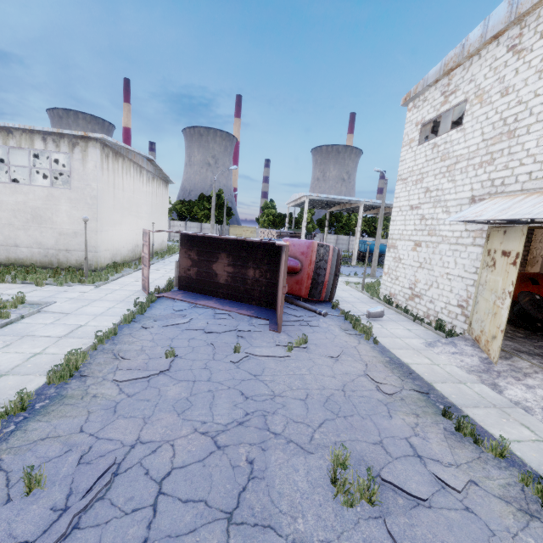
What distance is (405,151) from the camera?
14812 millimetres

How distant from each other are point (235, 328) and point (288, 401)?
13.8ft

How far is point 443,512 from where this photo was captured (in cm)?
369

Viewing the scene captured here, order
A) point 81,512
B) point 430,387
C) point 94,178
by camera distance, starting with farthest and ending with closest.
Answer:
1. point 94,178
2. point 430,387
3. point 81,512

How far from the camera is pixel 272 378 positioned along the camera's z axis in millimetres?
6641

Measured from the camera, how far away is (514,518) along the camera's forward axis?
3688 mm

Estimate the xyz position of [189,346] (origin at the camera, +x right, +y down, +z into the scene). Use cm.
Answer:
(-241, 221, 798)

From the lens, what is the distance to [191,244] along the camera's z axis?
1344cm

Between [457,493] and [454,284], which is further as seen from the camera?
[454,284]

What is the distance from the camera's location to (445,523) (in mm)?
3553

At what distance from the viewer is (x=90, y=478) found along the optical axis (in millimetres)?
3691

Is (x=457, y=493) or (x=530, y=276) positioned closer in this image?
(x=457, y=493)

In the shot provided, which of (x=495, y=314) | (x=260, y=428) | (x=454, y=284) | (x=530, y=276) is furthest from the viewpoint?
(x=530, y=276)

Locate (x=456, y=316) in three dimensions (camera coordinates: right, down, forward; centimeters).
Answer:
(729, 176, 1072)

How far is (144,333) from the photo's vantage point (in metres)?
8.66

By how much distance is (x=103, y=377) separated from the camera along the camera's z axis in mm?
6105

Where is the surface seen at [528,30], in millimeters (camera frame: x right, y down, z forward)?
(8183, -7696, 8656)

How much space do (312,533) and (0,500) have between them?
3.87m

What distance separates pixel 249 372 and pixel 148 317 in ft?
16.8

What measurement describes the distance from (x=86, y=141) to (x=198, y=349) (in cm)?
1534

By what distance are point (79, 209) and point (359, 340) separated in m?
17.2

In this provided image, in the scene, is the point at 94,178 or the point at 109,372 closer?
the point at 109,372

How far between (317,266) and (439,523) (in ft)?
36.1
